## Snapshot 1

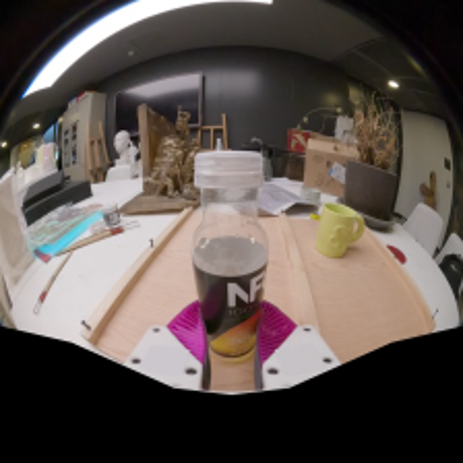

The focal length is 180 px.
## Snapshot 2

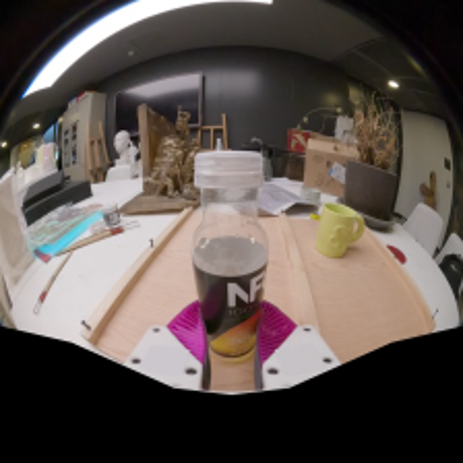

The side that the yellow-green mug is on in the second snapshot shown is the right.
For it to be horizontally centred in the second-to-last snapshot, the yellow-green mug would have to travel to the left.
